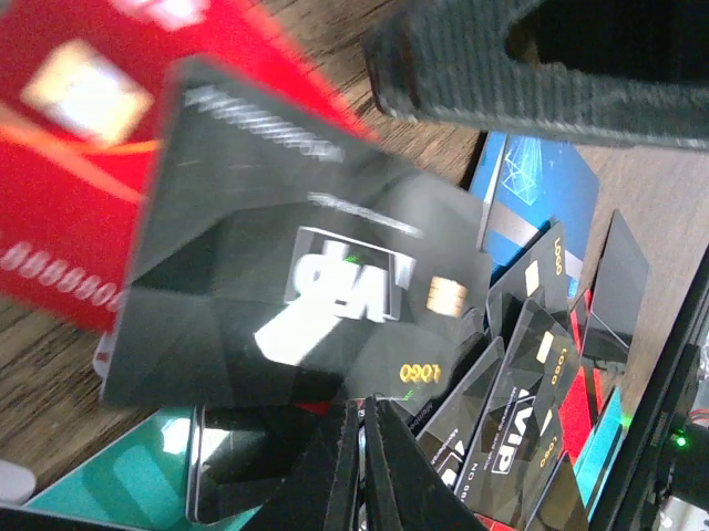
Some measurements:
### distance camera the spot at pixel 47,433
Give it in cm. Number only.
6.3

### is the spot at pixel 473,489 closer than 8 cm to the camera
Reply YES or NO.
NO

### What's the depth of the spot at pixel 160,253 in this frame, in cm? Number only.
6.6

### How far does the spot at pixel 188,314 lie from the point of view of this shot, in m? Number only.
0.070

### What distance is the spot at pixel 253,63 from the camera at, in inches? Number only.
2.9

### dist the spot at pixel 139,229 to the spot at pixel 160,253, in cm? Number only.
0.5

